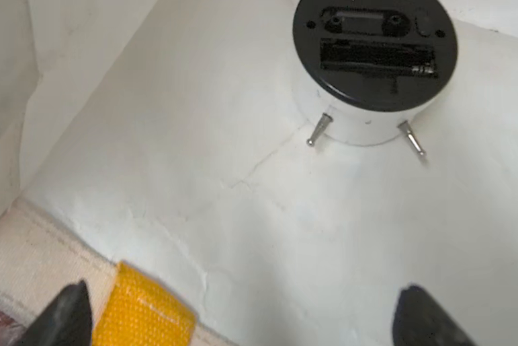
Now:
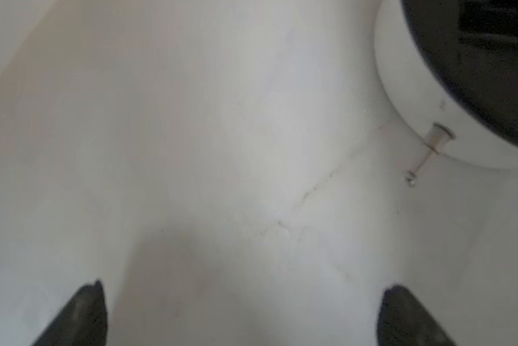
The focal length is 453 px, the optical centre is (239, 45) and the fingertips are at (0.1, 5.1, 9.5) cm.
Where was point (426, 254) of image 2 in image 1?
[327, 194]
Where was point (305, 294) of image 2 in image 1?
[258, 219]
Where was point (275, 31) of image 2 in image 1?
[235, 77]
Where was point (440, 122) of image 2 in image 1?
[324, 111]
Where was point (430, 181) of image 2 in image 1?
[328, 155]
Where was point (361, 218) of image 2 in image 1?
[289, 177]
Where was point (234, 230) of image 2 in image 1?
[216, 184]
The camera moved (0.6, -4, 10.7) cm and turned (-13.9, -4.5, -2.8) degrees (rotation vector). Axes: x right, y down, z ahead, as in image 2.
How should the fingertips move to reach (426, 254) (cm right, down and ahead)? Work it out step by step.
Match in image 1: (327, 194)
Lens distortion: small
With the camera's turn undone = (327, 194) rotated by (13.9, 4.5, 2.8) degrees = (355, 85)
Disparity in y = 85 - 254 = -169 px
Pixels from centre = 85 - 45 = 40 px
Depth = (focal length × move down - pixels from centre × move ahead) / disparity = (453 × (-4) - 40 × 10.7) / (-169) = (-1812 - 428) / (-169) = -2240 / (-169) = 13.3 cm
Right of the camera ≈ 5.5 cm
Down from the camera ≈ 5.7 cm
From the fingertips = (right, down, depth) - fingertips = (5.5, 5.7, 13.3) - (0.1, 5.1, 9.5) = (5.4, 0.6, 3.8) cm
Between the fingers? no
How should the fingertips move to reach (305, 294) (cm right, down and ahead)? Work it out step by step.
Match in image 1: (258, 219)
Lens distortion: small
With the camera's turn undone = (258, 219) rotated by (13.9, 4.5, 2.8) degrees = (286, 104)
Disparity in y = 104 - 294 = -190 px
Pixels from centre = 104 - 45 = 59 px
Depth = (focal length × move down - pixels from centre × move ahead) / disparity = (453 × (-4) - 59 × 10.7) / (-190) = (-1812 - 631.3) / (-190) = -2443.3 / (-190) = 12.9 cm
Right of the camera ≈ 1.9 cm
Down from the camera ≈ 6.7 cm
From the fingertips = (right, down, depth) - fingertips = (1.9, 6.7, 12.9) - (0.1, 5.1, 9.5) = (1.8, 1.6, 3.4) cm
Between the fingers? no
